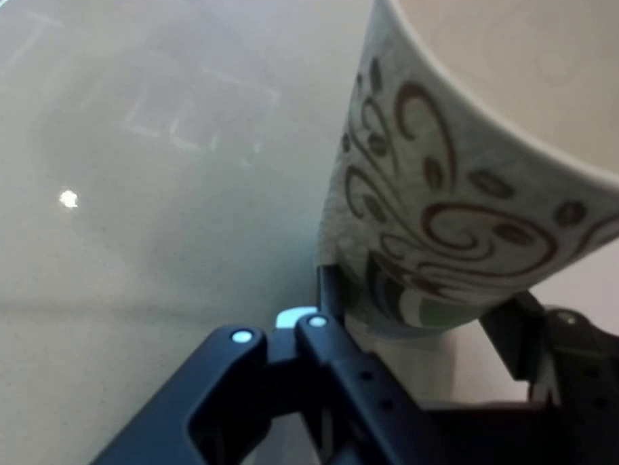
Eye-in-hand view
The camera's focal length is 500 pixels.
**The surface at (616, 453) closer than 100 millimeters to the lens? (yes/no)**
yes

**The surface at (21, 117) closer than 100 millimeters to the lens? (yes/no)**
no

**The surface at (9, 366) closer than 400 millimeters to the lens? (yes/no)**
yes

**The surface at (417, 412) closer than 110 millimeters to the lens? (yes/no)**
yes

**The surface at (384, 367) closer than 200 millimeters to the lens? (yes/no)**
yes

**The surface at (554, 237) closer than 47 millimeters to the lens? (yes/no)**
no

